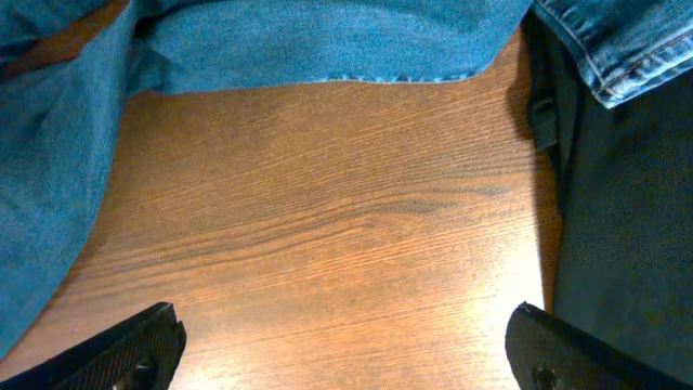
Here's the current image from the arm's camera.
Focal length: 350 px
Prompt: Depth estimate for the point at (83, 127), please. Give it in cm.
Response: About 28.9 cm from the camera.

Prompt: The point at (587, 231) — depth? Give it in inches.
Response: 8.9 in or so.

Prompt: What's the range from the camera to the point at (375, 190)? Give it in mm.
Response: Roughly 269 mm from the viewpoint.

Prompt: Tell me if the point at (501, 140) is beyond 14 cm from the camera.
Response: Yes

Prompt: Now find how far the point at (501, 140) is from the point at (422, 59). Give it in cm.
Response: About 8.1 cm apart.

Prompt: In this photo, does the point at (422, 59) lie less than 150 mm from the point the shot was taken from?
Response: No

